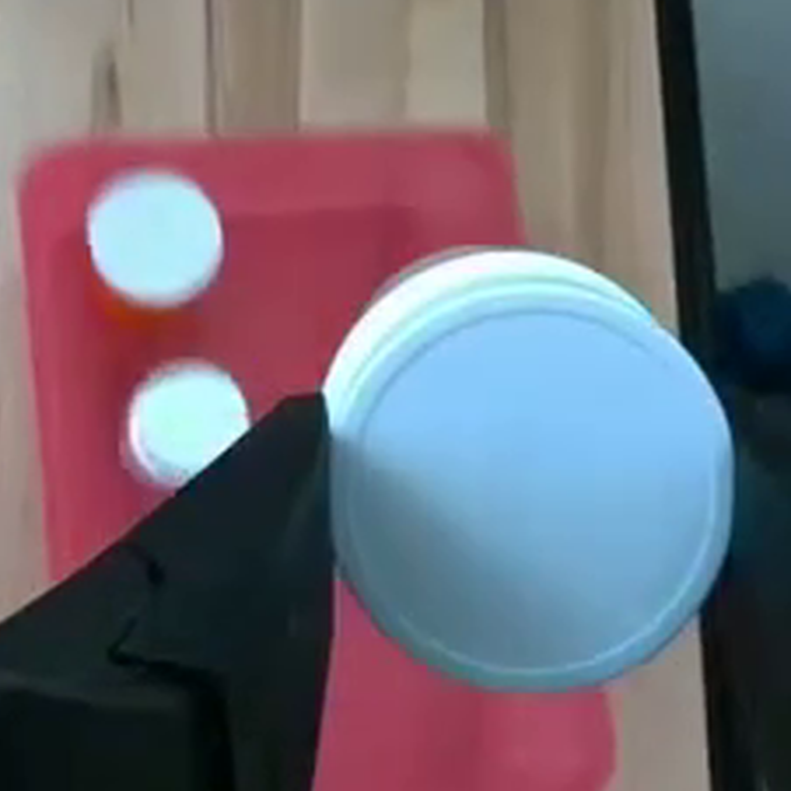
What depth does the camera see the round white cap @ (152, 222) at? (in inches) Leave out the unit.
15.6
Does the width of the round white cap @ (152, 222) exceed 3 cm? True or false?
True.
